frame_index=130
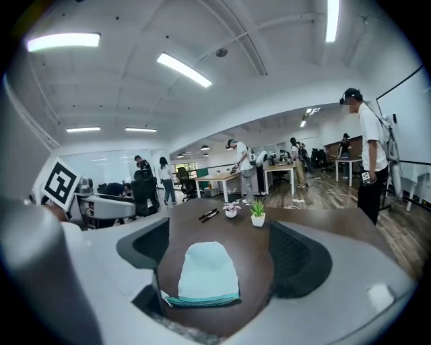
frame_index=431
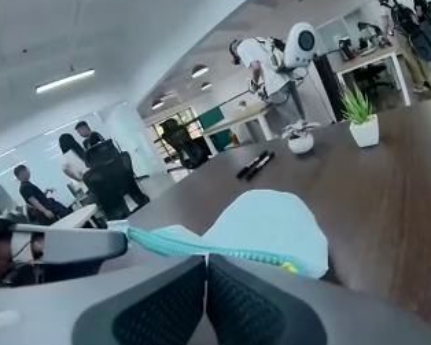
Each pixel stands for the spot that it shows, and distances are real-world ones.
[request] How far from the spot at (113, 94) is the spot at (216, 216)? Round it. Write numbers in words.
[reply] Five hundred nineteen centimetres
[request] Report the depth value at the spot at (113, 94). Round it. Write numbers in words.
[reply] Four hundred fifty-one centimetres
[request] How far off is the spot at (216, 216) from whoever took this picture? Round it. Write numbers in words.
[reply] Forty-two centimetres
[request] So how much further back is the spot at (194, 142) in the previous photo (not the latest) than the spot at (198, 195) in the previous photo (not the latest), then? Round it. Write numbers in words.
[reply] One hundred ten centimetres
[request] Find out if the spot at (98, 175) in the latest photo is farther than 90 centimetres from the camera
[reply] Yes
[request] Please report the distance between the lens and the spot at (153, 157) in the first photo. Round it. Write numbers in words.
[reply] Four hundred twenty-nine centimetres
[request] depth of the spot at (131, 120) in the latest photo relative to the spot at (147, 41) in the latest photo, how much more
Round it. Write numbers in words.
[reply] One hundred twenty-eight centimetres
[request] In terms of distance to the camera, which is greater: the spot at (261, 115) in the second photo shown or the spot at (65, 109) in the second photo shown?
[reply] The spot at (65, 109) in the second photo shown
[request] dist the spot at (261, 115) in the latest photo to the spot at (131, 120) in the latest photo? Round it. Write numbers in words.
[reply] Three hundred eighty-four centimetres
